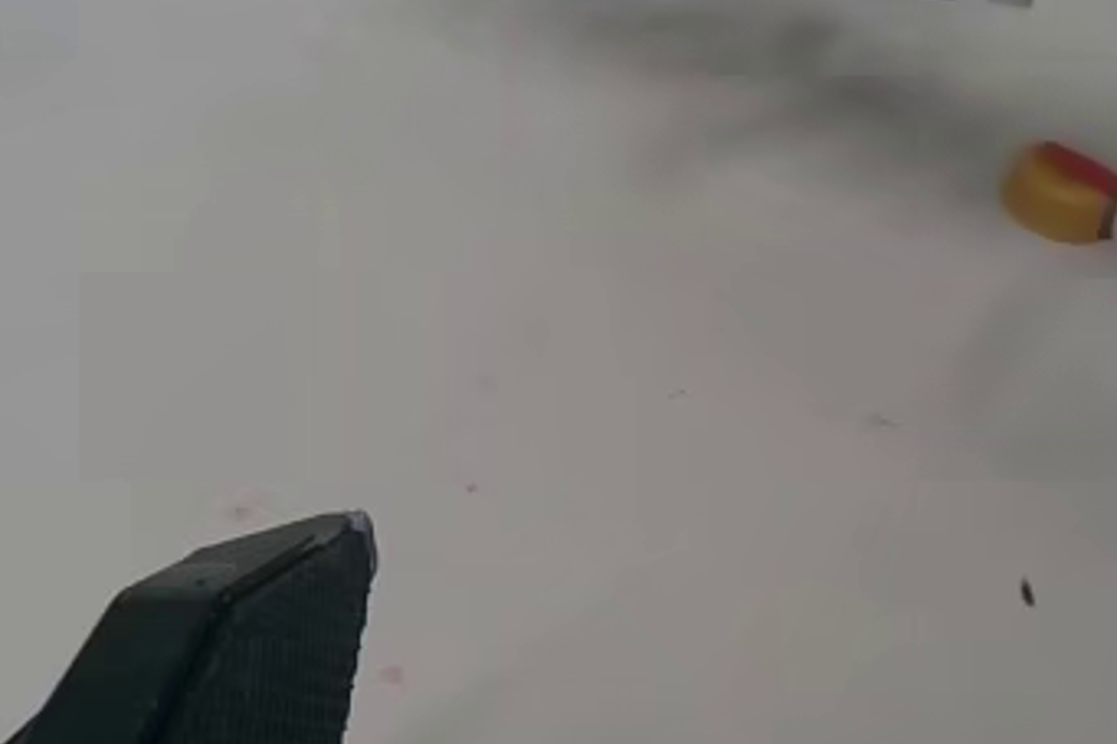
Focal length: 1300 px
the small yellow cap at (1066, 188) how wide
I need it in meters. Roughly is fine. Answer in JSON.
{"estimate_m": 0.03}
